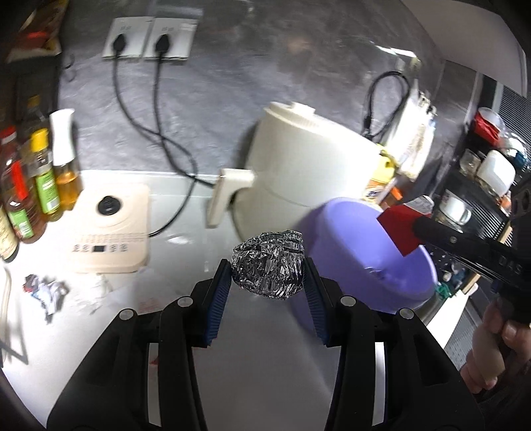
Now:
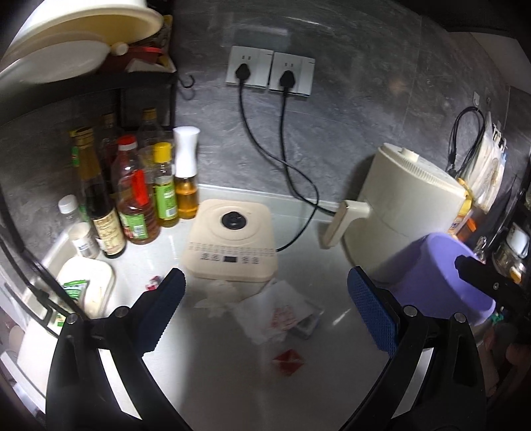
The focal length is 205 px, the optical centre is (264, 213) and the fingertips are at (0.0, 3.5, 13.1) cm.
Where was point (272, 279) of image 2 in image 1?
[141, 267]
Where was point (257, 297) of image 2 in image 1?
[121, 289]
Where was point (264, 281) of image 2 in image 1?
[133, 271]
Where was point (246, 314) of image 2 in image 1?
[109, 309]
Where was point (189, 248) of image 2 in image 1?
[64, 241]
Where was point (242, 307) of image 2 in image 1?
[106, 301]
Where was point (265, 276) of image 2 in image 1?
[133, 264]
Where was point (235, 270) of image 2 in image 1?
[104, 260]
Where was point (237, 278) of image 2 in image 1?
[106, 269]
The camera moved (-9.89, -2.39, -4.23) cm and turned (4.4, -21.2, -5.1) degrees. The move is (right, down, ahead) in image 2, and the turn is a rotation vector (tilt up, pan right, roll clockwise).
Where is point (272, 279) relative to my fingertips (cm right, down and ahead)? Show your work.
Same point in image 1: (141, 267)
Lens distortion: too large to triangulate
Depth ≈ 34.0 cm
Right of the camera ≈ 1.4 cm
Down from the camera ≈ 11.4 cm
From the fingertips = (right, down, depth) − fingertips = (1.4, 11.4, 34.0) − (0.0, 3.5, 13.1) = (1.4, 7.9, 20.9) cm
Is that point where the fingertips would close? no
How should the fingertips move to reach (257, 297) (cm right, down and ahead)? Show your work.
Same point in image 1: (121, 289)
Lens distortion: too large to triangulate
Depth ≈ 29.5 cm
Right of the camera ≈ -1.2 cm
Down from the camera ≈ 13.0 cm
From the fingertips = (right, down, depth) − fingertips = (-1.2, 13.0, 29.5) − (0.0, 3.5, 13.1) = (-1.2, 9.5, 16.4) cm
Is that point where the fingertips would close? no
